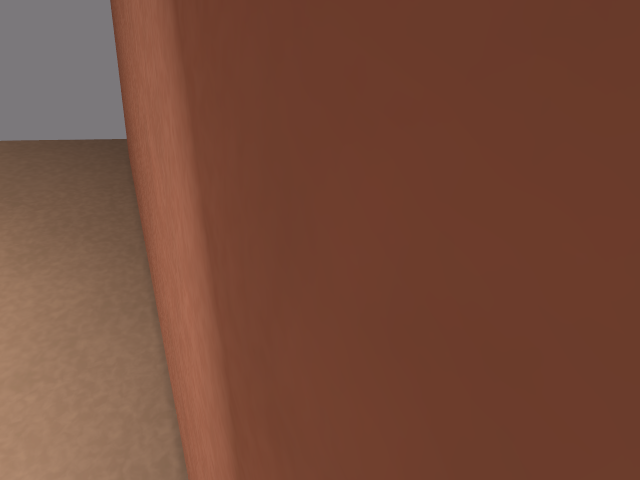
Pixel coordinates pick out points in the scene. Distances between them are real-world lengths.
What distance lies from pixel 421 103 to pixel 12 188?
12.614 ft

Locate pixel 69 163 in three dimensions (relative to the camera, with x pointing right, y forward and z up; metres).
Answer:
(-2.223, 3.536, 0.679)

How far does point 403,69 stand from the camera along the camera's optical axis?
14.9 centimetres

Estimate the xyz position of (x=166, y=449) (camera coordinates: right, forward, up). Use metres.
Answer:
(-0.677, 1.756, -0.923)

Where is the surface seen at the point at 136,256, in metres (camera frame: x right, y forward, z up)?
(-1.251, 2.717, -0.112)

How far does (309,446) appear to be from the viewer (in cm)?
29.2

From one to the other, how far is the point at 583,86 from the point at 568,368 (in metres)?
0.07

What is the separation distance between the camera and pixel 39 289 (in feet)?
7.71

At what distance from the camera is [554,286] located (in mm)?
106

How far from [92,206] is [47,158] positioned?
92.7cm

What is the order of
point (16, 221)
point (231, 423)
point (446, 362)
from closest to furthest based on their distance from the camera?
point (446, 362), point (231, 423), point (16, 221)

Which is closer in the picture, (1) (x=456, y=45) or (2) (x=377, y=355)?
(1) (x=456, y=45)

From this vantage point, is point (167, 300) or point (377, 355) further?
point (167, 300)

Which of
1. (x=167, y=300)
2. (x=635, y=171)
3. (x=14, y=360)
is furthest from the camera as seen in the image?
(x=14, y=360)

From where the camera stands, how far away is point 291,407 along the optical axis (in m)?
0.32

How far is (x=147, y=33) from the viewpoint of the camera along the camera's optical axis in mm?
939

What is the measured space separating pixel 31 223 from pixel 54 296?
81.5 centimetres

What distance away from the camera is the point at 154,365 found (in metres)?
2.08

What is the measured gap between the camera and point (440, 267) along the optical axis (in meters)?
0.14

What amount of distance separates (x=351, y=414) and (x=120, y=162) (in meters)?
4.03

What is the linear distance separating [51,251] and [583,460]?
311.4cm

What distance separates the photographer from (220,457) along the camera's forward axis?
28.39 inches
